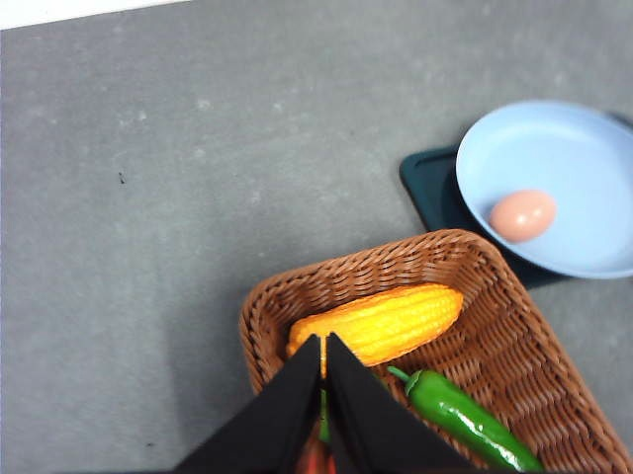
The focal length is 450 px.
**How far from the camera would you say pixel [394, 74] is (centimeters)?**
It's about 55.0cm away.

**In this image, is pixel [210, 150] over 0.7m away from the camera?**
no

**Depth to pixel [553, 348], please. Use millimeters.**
About 305mm.

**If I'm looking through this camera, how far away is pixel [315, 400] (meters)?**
The camera is 0.101m from pixel [315, 400].

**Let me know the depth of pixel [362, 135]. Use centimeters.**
Around 49.2cm.

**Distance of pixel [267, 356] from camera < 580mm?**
yes

